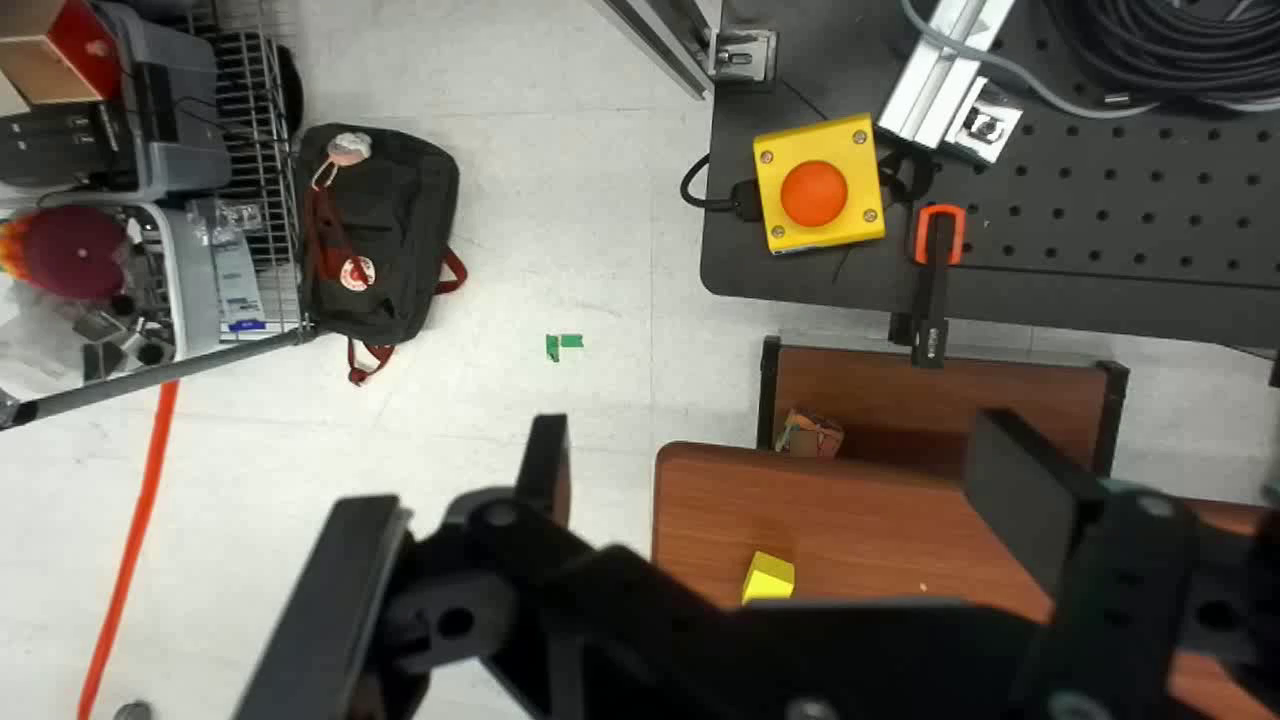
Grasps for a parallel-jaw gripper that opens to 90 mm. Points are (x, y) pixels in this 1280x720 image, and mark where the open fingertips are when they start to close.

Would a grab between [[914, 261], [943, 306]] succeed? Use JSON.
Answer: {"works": false, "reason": "too_narrow"}

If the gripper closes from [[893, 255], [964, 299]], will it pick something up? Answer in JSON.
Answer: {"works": true}

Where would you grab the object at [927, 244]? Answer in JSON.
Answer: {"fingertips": [[901, 284], [962, 280]]}

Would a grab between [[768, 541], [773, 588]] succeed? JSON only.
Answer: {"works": true}

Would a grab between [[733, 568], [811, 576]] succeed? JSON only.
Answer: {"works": true}

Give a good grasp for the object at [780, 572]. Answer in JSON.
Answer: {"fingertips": [[762, 526], [776, 603]]}

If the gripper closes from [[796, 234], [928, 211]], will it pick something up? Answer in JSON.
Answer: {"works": false, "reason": "finger_hits_object"}

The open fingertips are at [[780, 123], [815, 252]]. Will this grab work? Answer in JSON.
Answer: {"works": true}

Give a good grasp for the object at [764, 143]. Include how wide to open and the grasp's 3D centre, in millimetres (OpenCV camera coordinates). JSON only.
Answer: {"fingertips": [[755, 197], [891, 171]], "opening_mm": 90, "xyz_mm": [120, -120, 495]}

